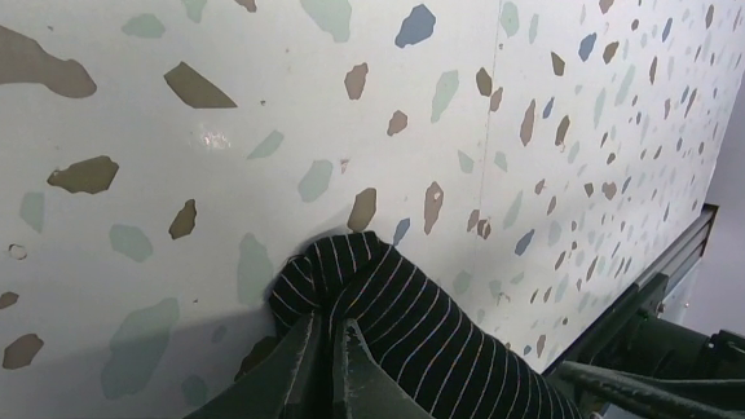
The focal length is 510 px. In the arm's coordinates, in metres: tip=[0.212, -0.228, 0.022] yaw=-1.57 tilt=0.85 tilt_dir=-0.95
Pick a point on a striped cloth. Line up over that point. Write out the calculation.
Striped cloth: pixel (461, 375)
Spot straight below the gripper: (294, 307)
Error right in the image ≈ 0.033 m
Error up in the image ≈ -0.020 m
Image right, in the arm's axes = (cos(yaw), sin(yaw)) = (cos(-1.57), sin(-1.57)) = (0.001, -1.000)
Image up, in the arm's axes = (-sin(yaw), cos(yaw)) = (1.000, 0.001)
Move = error right × image right + error up × image up = 0.033 × (0.001, -1.000) + (-0.020) × (1.000, 0.001) = (-0.020, -0.033) m
Target = tip + move = (0.212, -0.228) + (-0.020, -0.033) = (0.192, -0.261) m
Distance to move = √((-0.020)² + (-0.033)²) = 0.039 m
Lined up before moving (within 0.02 m)? 0.039 ≥ 0.02, so no
